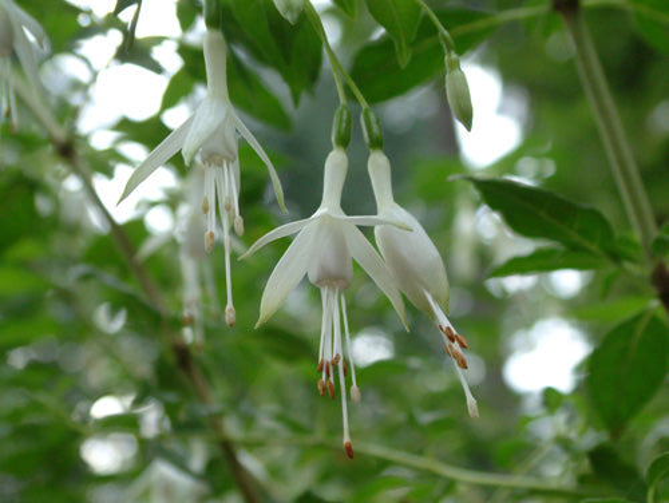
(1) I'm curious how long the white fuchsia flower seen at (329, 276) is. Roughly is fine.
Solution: 5 cm.
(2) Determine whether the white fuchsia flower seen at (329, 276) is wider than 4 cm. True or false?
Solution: False.
